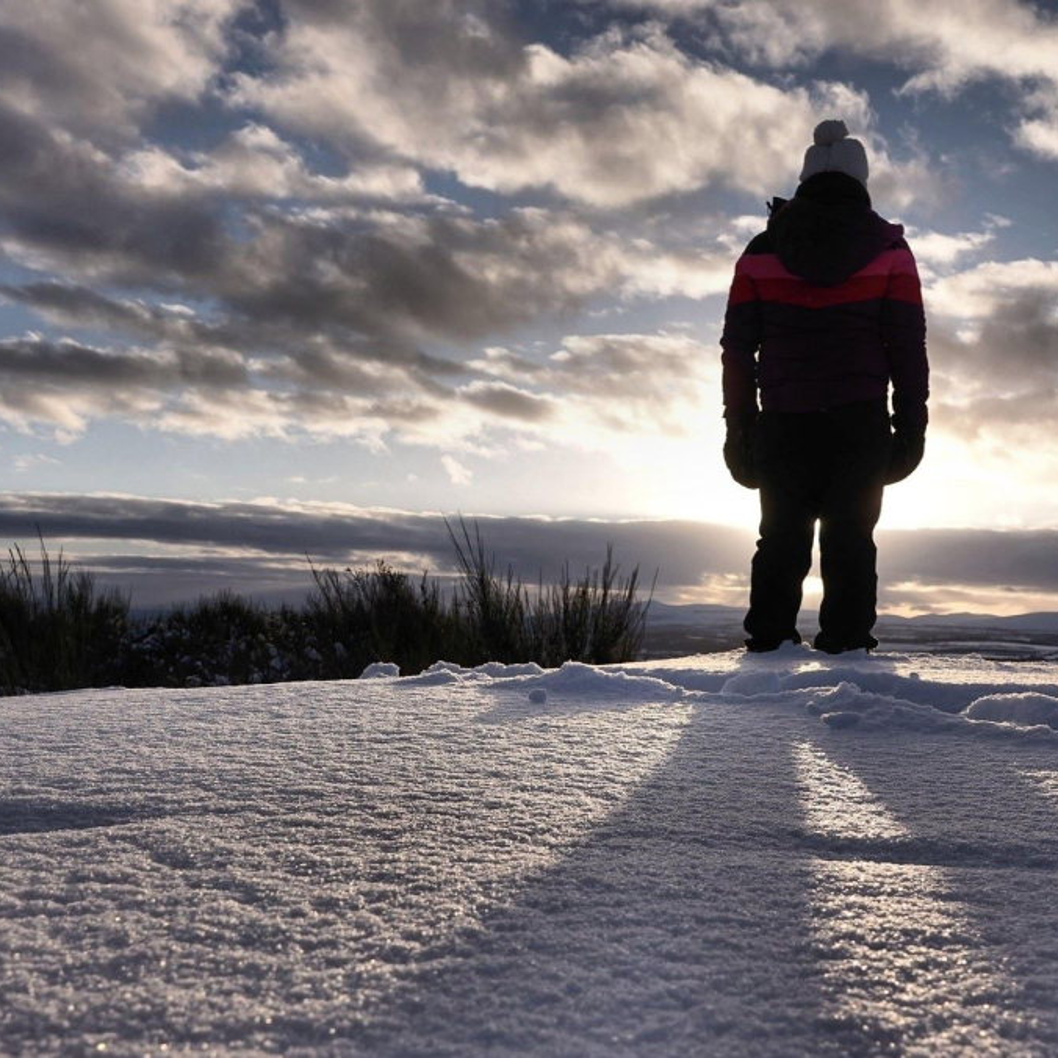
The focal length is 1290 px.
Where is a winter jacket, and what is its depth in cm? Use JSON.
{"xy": [827, 310], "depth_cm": 419.8}
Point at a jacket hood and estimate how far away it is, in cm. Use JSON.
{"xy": [828, 230], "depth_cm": 415.6}
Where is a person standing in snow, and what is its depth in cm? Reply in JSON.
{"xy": [824, 392], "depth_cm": 420.7}
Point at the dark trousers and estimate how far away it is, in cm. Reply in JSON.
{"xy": [805, 498], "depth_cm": 438.7}
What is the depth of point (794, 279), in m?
4.23
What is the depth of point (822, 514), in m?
4.38
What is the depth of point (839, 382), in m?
4.19
